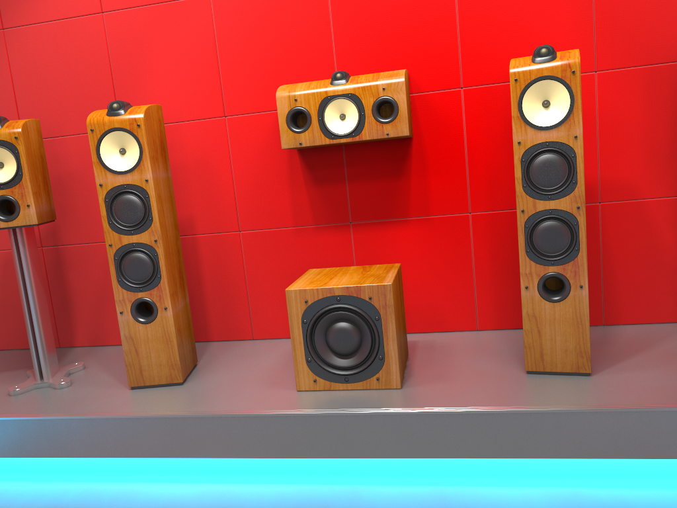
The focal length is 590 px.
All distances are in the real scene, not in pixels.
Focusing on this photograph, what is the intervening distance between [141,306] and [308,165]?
0.89m

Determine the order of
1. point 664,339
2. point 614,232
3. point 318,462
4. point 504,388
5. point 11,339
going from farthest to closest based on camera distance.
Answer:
point 11,339, point 614,232, point 664,339, point 318,462, point 504,388

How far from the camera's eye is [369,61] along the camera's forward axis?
7.80 feet

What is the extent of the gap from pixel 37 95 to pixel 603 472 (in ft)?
8.97

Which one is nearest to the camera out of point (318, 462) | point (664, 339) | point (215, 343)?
point (318, 462)

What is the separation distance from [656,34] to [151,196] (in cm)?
194

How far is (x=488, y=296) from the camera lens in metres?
2.45

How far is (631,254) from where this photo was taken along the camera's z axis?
232cm

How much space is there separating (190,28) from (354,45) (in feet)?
2.33

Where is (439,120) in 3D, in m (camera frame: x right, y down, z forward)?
(0.41, -0.54, 2.36)

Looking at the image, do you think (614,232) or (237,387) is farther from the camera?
(614,232)

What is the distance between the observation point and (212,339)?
2717mm

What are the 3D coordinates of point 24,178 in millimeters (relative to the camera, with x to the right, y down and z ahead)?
(-1163, -278, 2173)

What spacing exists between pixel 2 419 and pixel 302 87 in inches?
63.1

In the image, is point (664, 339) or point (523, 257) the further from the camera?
point (664, 339)

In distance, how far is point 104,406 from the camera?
2054 mm

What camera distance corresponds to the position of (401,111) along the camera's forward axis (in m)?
2.16

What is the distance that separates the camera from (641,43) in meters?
2.18

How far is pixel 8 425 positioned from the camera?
6.71 feet

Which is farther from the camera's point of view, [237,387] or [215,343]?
[215,343]

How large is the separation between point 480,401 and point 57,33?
235 cm

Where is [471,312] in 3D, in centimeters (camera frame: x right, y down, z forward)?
(56, 25, 247)

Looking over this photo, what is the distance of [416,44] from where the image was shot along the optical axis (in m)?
2.33
